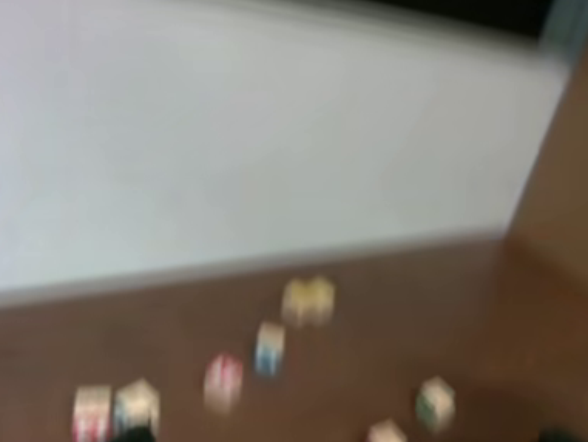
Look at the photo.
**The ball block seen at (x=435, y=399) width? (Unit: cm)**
5.1 centimeters

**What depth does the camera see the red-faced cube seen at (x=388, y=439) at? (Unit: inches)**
20.0 inches

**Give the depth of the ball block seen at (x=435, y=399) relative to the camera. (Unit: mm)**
576 millimeters

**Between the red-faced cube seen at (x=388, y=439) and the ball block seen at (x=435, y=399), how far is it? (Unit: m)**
0.094 meters

